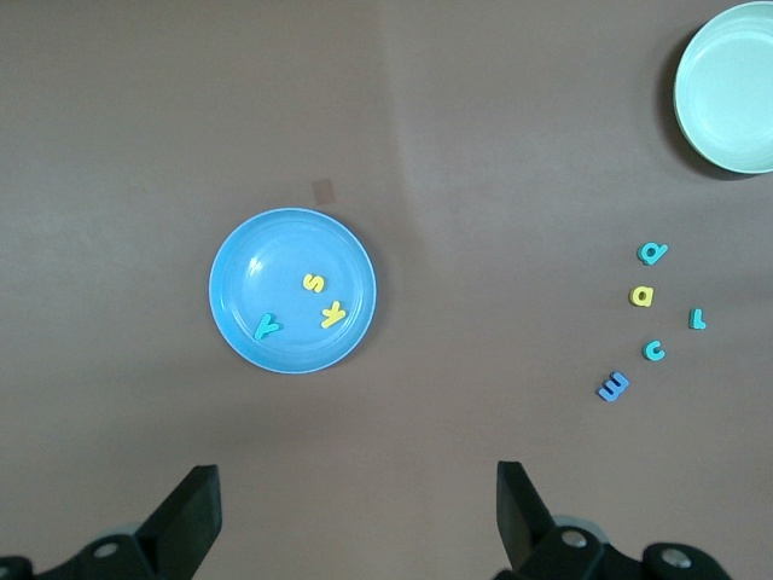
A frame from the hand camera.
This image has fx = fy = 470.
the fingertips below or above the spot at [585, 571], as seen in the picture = above
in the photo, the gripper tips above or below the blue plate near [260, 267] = below
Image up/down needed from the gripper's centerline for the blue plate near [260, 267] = up
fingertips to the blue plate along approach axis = 16 inches
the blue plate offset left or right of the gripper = 6 inches left
